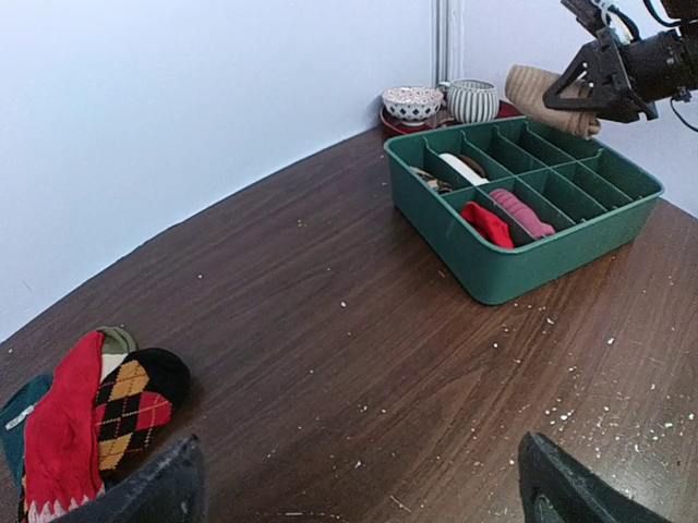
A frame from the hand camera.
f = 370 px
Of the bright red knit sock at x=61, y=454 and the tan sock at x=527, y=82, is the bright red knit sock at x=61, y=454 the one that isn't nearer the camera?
No.
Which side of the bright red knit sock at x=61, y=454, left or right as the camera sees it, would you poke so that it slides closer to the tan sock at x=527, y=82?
Left.
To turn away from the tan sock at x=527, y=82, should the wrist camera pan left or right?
Left.
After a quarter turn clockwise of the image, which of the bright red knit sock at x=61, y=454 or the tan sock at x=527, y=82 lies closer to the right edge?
The tan sock.
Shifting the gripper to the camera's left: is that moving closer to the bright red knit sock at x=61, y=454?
Yes.
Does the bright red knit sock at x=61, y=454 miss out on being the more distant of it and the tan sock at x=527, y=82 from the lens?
Yes.
